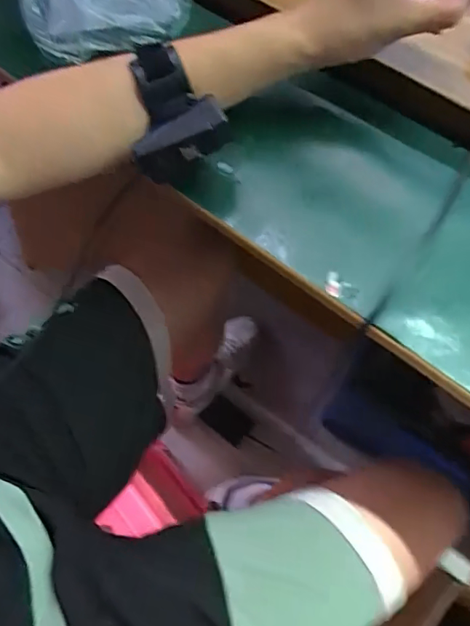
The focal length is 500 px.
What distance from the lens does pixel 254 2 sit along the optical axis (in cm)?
42.2

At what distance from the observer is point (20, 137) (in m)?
0.35

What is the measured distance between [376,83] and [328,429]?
740 millimetres

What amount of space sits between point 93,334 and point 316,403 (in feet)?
2.06

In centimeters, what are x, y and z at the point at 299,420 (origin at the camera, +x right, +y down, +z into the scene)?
(13.2, 22.1, 102.6)

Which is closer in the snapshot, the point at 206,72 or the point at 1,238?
the point at 206,72

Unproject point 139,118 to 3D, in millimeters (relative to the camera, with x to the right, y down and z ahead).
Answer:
(-68, -138, 359)

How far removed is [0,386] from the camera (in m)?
0.46

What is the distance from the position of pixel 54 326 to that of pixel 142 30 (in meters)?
0.28

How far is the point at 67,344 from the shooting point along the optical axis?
49.7 cm

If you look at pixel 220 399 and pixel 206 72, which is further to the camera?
pixel 220 399

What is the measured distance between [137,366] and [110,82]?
0.26 meters

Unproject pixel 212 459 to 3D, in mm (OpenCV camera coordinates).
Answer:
(-46, 297, 1012)

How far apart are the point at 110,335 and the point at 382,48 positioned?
345mm

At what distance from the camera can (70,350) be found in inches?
19.50

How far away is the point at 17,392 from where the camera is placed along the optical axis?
46.7 cm

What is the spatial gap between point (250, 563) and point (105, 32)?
468 millimetres

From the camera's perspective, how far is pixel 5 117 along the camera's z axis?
0.35m

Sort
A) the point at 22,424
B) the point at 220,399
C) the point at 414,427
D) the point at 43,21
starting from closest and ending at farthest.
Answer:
the point at 43,21
the point at 22,424
the point at 414,427
the point at 220,399

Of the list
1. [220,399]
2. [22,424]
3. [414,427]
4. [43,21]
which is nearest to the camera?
[43,21]

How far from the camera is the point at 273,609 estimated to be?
400 mm

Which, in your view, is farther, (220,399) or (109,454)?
(220,399)

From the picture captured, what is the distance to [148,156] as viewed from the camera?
1.195 ft
